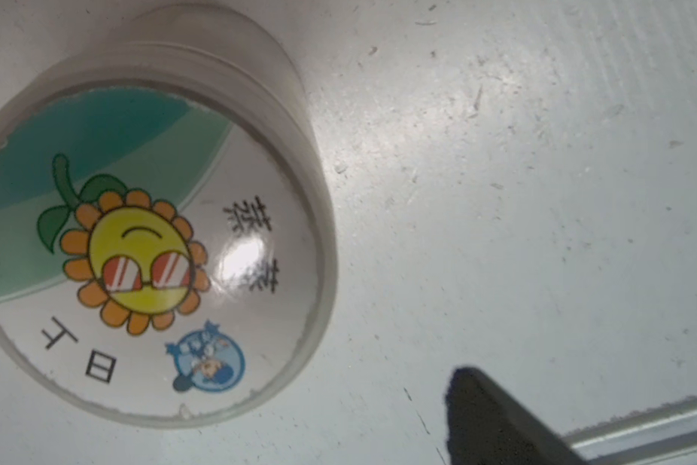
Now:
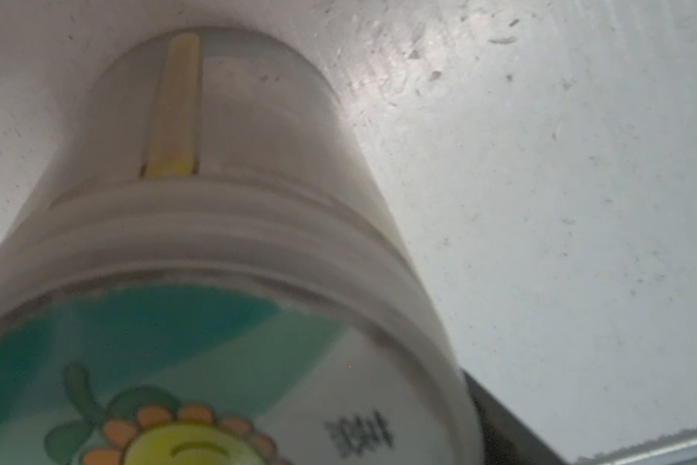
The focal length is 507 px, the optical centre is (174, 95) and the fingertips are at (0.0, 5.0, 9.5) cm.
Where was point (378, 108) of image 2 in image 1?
[329, 77]
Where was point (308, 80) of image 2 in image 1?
[263, 39]
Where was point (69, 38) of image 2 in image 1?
[87, 12]
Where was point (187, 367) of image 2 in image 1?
[132, 157]
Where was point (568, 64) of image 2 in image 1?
[481, 43]
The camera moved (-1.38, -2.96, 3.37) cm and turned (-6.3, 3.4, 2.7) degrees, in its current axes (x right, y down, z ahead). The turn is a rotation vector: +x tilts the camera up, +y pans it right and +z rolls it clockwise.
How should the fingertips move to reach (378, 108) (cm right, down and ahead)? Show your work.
Same point in image 1: (329, 77)
Lens distortion: small
Without the rotation = (329, 77) rotated by (6.3, -3.4, -2.7) degrees = (296, 15)
Parallax in y = 15 - 108 = -93 px
Pixels from centre = 15 - 95 = -80 px
Depth = (focal length × move down - pixels from centre × move ahead) / parallax = (507 × (-2.96) - (-80) × 3.37) / (-93) = (-1500.72 - (-269.6)) / (-93) = -1231.12 / (-93) = 13.2 cm
Right of the camera = (x - centre x) × depth / focal length = (378 - 174) × 13.2 / 507 = 5.3 cm
Down from the camera = (y - centre y) × depth / focal length = (108 - 95) × 13.2 / 507 = 0.3 cm
From the fingertips = (right, down, depth) - fingertips = (5.3, 0.3, 13.2) - (0.0, 5.0, 9.5) = (5.3, -4.7, 3.7) cm
Would closing now pinch that exact spot? no
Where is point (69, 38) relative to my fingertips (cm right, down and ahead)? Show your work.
Same point in image 1: (87, 12)
Lens distortion: small
Without the rotation = (87, 12) rotated by (6.3, -3.4, -2.7) degrees = (48, -43)
Parallax in y = -43 - 38 = -81 px
Pixels from centre = -43 - 95 = -138 px
Depth = (focal length × move down - pixels from centre × move ahead) / parallax = (507 × (-2.96) - (-138) × 3.37) / (-81) = (-1500.72 - (-465.06)) / (-81) = -1035.66 / (-81) = 12.8 cm
Right of the camera = (x - centre x) × depth / focal length = (69 - 174) × 12.8 / 507 = -2.7 cm
Down from the camera = (y - centre y) × depth / focal length = (38 - 95) × 12.8 / 507 = -1.4 cm
From the fingertips = (right, down, depth) - fingertips = (-2.7, -1.4, 12.8) - (0.0, 5.0, 9.5) = (-2.7, -6.4, 3.3) cm
Would closing now pinch that exact spot? no
